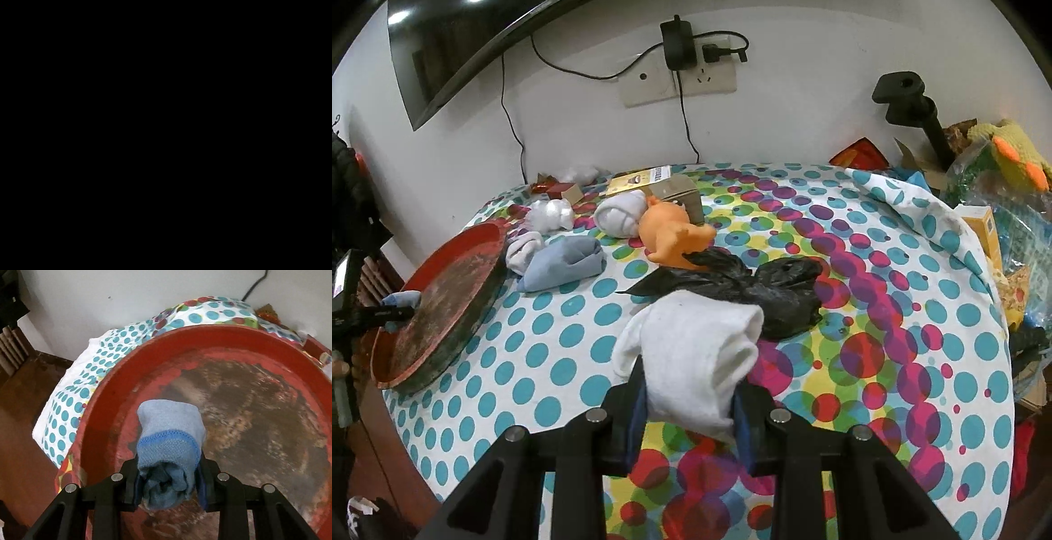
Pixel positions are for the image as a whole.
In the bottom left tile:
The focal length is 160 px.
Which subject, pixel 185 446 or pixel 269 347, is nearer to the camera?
pixel 185 446

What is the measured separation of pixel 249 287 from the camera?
0.810 feet

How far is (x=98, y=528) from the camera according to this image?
0.04 m

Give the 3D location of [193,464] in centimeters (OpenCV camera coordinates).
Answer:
(1.5, 3.3, 8.3)

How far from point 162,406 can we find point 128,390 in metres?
0.09

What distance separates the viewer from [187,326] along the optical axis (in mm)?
191

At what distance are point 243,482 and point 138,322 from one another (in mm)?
537

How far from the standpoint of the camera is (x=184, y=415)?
9.9 cm

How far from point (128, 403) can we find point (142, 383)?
1.22 inches

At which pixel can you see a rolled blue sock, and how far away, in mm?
[168, 435], 86 mm

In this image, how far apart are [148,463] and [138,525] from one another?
8.1cm

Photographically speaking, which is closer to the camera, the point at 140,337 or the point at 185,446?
the point at 185,446

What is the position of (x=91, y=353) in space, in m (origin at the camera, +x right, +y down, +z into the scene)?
(-0.264, -0.185, 0.494)

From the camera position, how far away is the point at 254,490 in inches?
2.61

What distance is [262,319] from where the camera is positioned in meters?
0.27

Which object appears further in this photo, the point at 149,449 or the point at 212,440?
the point at 212,440

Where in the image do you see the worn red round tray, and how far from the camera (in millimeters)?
(222, 338), 203 millimeters

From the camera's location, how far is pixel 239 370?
19.1cm

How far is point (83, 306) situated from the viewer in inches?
21.17
